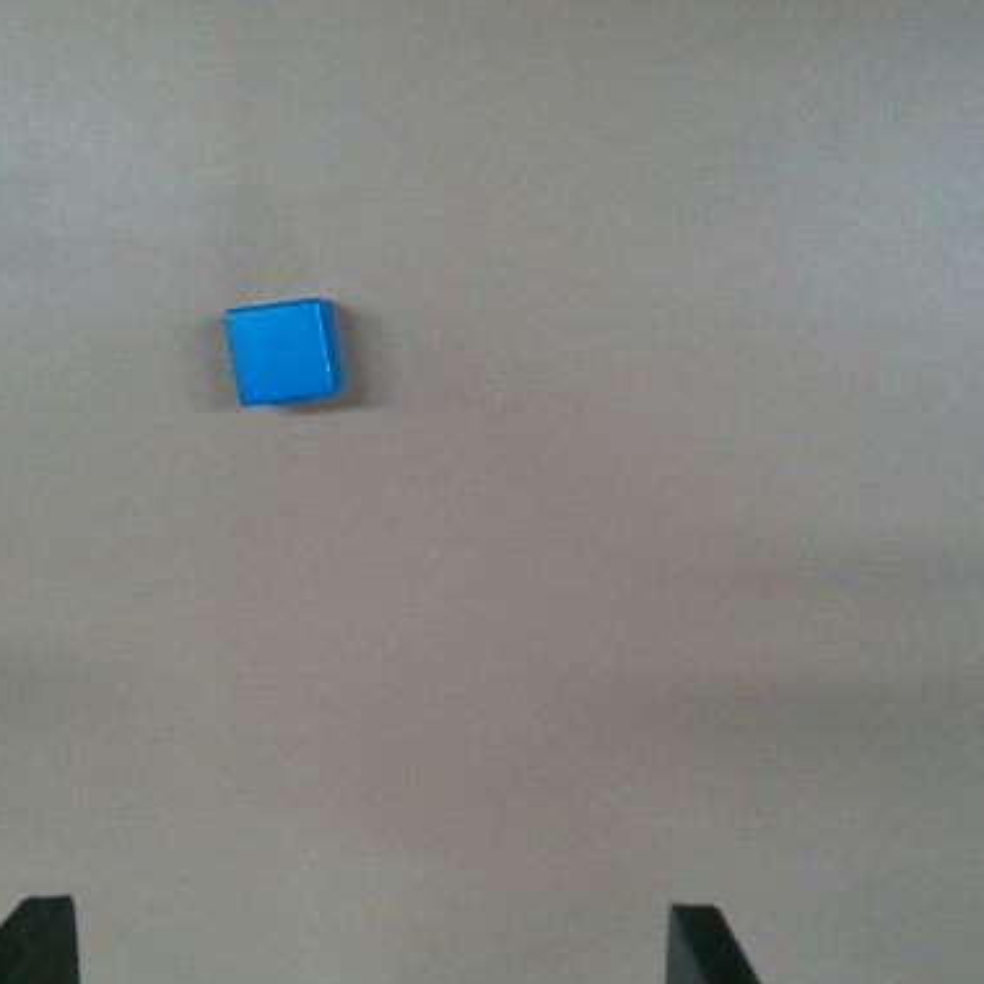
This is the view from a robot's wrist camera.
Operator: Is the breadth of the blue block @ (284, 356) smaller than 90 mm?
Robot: yes
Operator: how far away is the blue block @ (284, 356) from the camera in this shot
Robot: about 512 mm
